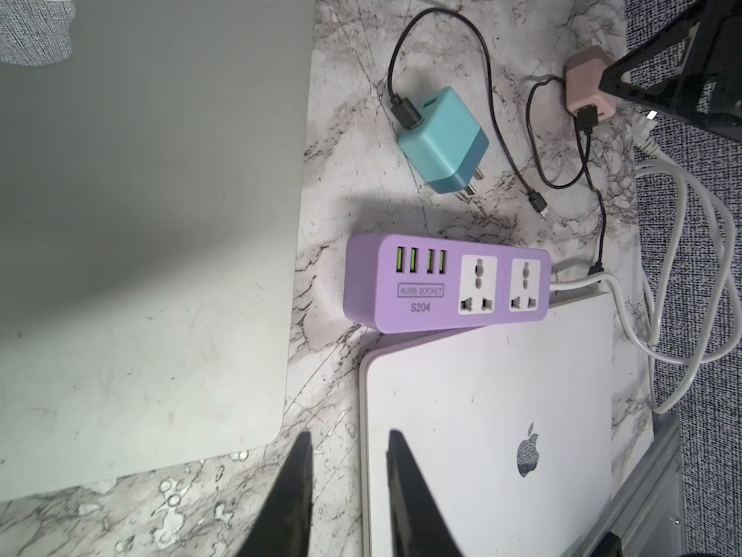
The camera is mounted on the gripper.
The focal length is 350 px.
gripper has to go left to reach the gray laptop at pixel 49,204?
yes

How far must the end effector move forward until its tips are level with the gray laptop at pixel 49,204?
Around 5.0 cm to go.

